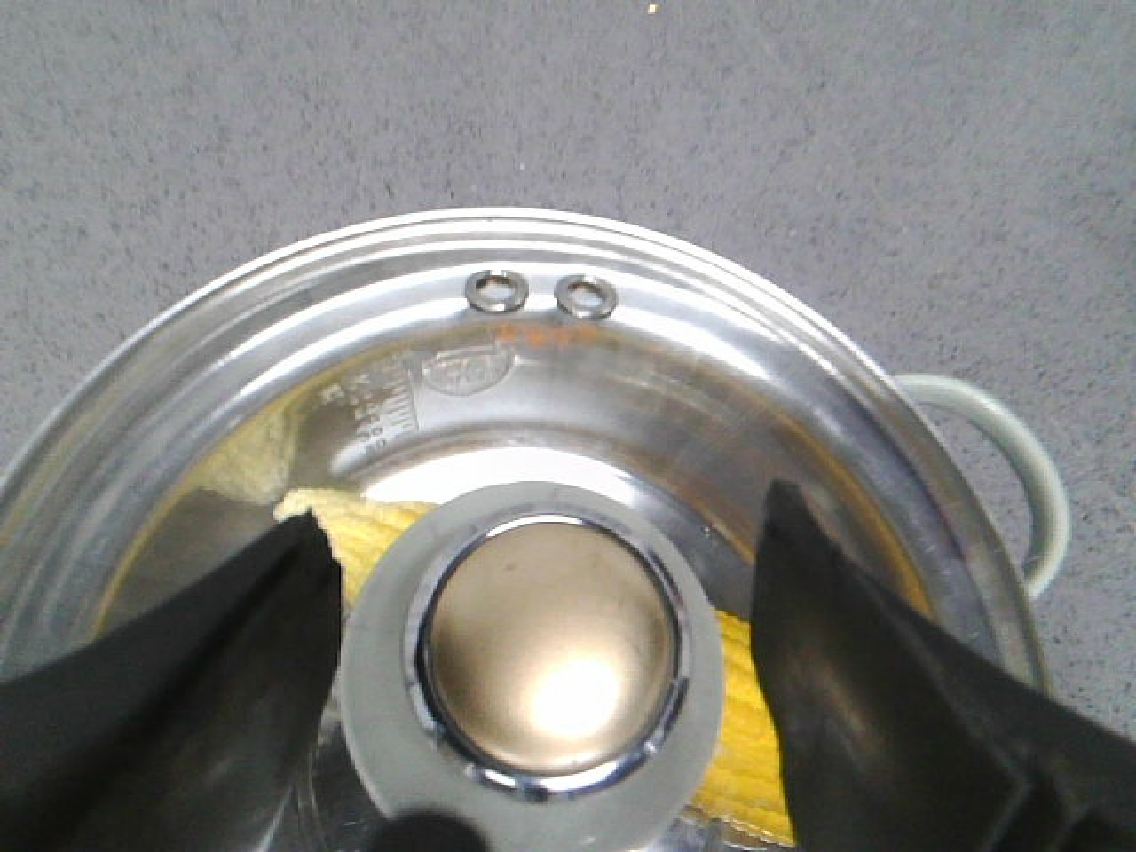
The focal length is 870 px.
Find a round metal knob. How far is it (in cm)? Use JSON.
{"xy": [551, 634], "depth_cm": 13.6}
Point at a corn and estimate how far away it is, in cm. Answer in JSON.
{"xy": [739, 794], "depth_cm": 22.8}
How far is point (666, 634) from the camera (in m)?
0.140
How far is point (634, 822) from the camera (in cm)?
13.6
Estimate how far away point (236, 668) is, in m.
0.086
